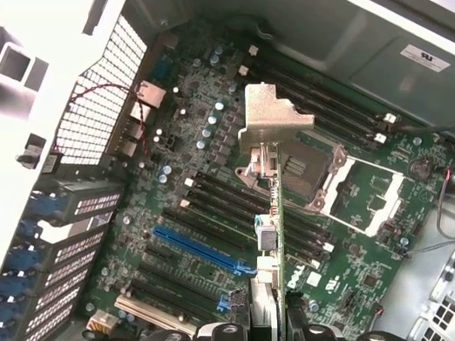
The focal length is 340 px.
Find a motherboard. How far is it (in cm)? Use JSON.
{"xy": [363, 182], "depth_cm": 34.3}
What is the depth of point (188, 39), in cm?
32.9
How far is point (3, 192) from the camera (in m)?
0.194
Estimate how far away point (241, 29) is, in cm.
31.9
